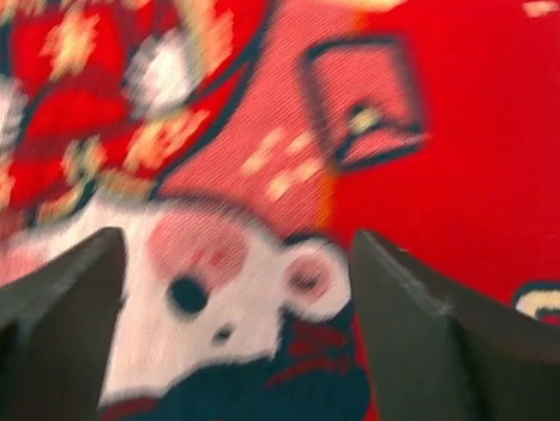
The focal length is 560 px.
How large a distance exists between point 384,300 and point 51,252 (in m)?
0.136

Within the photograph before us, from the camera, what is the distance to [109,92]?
0.666 feet

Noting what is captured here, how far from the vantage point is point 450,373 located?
8.0cm

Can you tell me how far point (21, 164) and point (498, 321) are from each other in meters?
0.174

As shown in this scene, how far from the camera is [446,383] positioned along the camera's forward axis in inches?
3.22

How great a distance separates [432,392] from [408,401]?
0.047 ft

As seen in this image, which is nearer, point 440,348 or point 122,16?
point 440,348

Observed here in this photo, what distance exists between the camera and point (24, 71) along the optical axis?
0.196 meters

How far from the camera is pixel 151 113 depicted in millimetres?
206

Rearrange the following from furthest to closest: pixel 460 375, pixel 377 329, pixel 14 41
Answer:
pixel 14 41, pixel 377 329, pixel 460 375

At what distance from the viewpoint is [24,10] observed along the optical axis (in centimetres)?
19.6

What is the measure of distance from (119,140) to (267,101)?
60 mm

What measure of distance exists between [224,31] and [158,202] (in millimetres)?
72

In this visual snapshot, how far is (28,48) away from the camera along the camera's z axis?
0.643 feet

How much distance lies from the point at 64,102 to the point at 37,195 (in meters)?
0.037

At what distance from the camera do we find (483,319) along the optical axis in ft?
0.278

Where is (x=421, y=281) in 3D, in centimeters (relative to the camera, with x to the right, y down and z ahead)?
(2.5, 1.3, 10.2)

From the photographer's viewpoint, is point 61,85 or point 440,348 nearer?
point 440,348

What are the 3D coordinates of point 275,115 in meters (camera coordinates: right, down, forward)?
(-0.001, -0.037, 0.213)

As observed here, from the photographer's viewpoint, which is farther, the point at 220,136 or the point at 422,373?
the point at 220,136

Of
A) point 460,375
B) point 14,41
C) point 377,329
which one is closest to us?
point 460,375

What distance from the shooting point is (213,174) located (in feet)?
0.691

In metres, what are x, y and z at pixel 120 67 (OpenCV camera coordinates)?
(-0.061, -0.055, 0.204)
